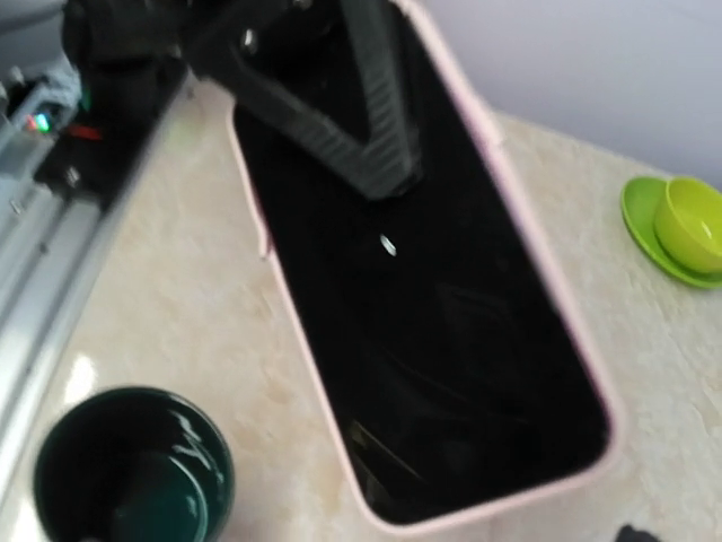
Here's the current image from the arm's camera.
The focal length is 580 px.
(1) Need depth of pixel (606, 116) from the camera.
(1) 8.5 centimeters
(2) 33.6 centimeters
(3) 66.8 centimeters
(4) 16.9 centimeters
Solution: 3
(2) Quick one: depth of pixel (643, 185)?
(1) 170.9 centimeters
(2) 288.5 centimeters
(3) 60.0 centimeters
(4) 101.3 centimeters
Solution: 3
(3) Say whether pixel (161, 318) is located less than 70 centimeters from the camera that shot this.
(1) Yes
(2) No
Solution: 1
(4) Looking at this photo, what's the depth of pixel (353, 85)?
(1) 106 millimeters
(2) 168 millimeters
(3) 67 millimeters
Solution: 2
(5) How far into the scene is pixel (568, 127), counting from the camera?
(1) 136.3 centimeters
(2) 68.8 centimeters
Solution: 2
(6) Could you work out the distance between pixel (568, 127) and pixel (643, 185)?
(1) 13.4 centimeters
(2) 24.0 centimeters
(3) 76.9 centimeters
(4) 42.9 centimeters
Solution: 1
